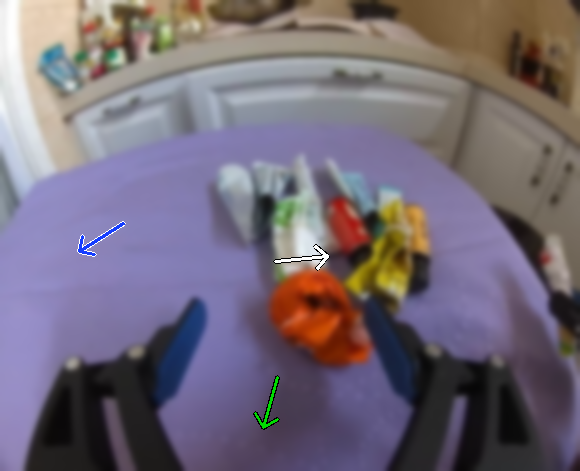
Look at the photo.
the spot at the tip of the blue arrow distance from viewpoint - 19.0 cm
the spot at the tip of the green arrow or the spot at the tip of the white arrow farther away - The spot at the tip of the white arrow
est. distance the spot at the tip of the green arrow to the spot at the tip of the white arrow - 12.5 cm
